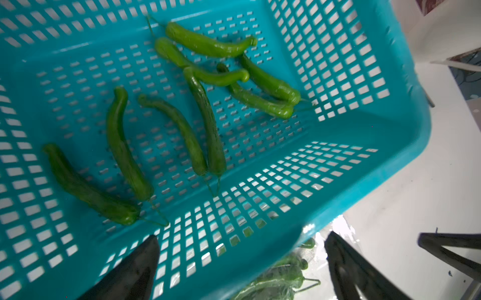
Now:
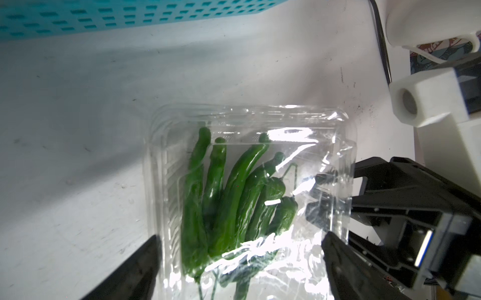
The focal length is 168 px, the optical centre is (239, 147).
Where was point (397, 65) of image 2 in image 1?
[432, 78]
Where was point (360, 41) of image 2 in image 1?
hidden
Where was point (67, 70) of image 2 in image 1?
[169, 165]
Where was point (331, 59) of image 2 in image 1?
hidden
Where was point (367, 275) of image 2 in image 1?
on the gripper
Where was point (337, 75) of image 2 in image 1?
hidden
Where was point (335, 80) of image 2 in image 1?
hidden
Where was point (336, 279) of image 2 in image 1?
on the gripper
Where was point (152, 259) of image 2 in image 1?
on the gripper
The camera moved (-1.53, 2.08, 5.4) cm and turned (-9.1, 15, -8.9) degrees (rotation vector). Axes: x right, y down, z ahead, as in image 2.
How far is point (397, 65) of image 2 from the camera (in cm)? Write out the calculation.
Same point in image 1: (432, 78)
Lens distortion: small, but non-square pixels can throw off triangulation
Depth by eye ≈ 30.9 cm
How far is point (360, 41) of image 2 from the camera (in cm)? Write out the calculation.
Same point in image 1: hidden, so can't triangulate
Depth by eye ≈ 24.9 cm
